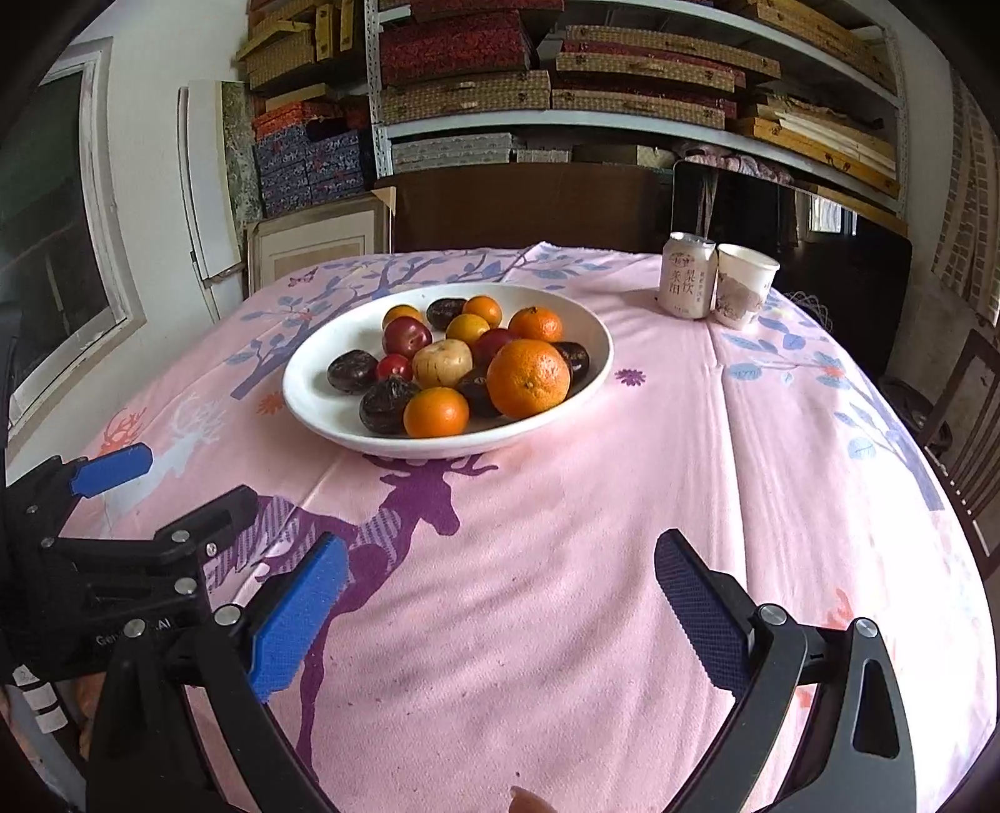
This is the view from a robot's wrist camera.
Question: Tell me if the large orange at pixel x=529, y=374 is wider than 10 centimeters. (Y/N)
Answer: N.

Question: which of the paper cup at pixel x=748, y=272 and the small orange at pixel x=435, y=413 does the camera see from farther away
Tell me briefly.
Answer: Looks like the paper cup.

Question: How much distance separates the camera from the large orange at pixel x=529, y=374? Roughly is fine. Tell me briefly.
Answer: Maybe 21 centimeters.

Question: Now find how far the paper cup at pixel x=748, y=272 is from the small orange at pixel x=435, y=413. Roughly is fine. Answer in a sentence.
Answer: I'd say 35 centimeters.

